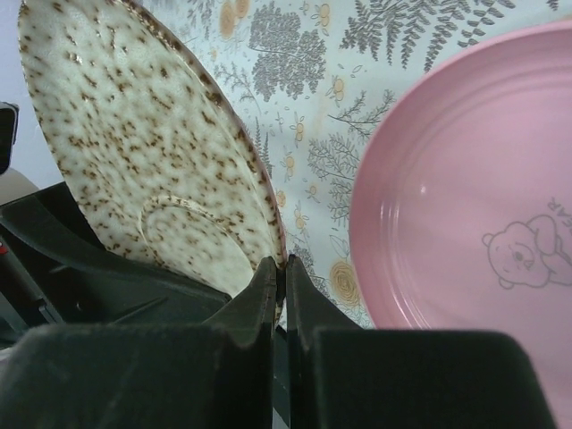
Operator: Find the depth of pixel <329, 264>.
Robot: Roughly 0.321m.
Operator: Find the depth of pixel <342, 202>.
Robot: Roughly 0.292m.
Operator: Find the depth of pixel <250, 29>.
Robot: Roughly 0.365m.
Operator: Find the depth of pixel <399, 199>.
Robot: Roughly 0.223m.
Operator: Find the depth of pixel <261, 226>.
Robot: Roughly 0.139m.
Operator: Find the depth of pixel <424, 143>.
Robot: Roughly 0.203m.
